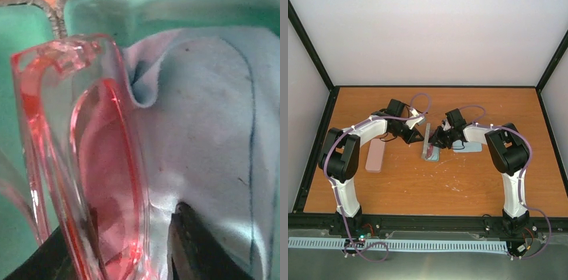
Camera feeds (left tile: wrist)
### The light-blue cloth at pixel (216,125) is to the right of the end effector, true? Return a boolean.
true

